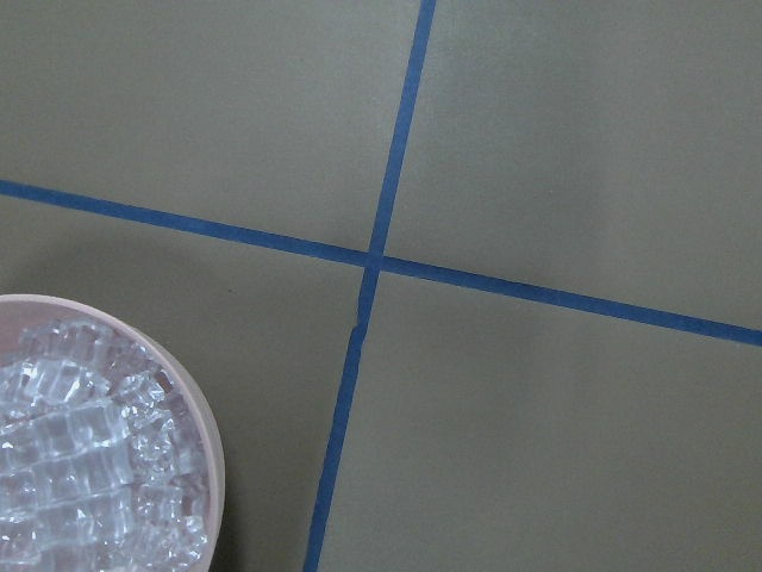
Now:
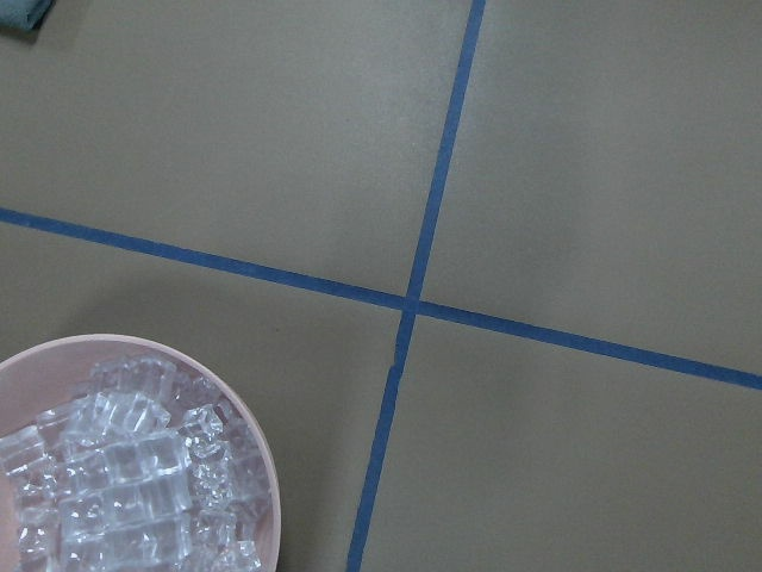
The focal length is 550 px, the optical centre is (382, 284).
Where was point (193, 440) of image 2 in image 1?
[131, 409]
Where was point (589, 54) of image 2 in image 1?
out of view
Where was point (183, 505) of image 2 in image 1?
[123, 480]
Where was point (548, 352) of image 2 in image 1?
[523, 308]
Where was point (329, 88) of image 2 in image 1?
[280, 24]
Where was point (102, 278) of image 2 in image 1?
[39, 238]
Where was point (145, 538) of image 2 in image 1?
[81, 515]
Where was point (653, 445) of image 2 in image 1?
[636, 406]
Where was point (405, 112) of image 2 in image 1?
[365, 49]
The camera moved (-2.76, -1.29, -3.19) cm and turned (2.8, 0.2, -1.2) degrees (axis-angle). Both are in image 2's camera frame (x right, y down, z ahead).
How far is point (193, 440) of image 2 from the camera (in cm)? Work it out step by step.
In image 1: (131, 409)
Lens distortion: small
With the camera's turn undone = (131, 409) rotated by (-2.8, -0.2, 1.2) degrees = (123, 432)
Parallax in x = 123 - 193 = -70 px
Pixels from centre = 123 - 382 = -259 px
Depth = (focal length * move right - pixels from centre * move ahead) / parallax = (550 * (-2.76) - (-259) * (-3.19)) / (-70) = (-1518 - 826.21) / (-70) = -2344.21 / (-70) = 33.5 cm
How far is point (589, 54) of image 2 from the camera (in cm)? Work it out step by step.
In image 1: out of view, so can't triangulate
Estimated depth: about 42.2 cm
